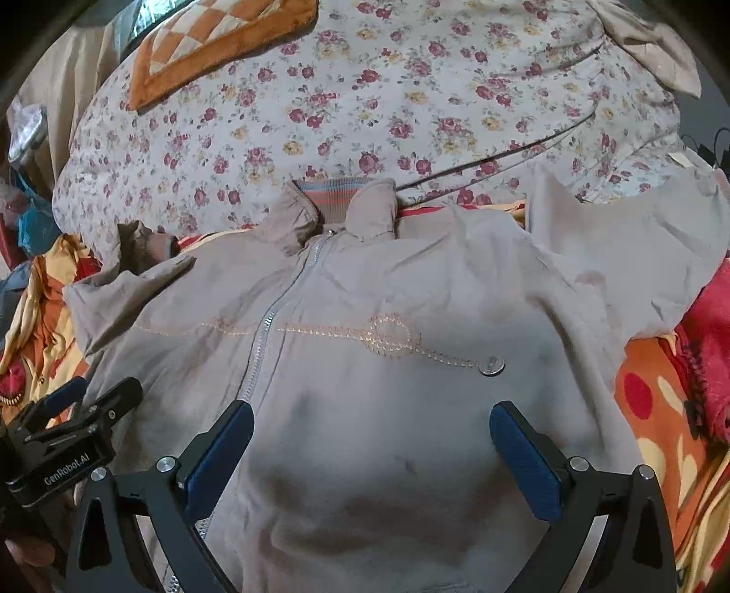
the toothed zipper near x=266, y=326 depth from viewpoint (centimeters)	19.5
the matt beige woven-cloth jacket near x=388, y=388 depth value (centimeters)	15.1
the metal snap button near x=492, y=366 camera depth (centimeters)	14.6
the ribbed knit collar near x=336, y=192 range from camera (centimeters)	31.3
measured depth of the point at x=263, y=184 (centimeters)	33.4
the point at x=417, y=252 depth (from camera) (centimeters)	22.9
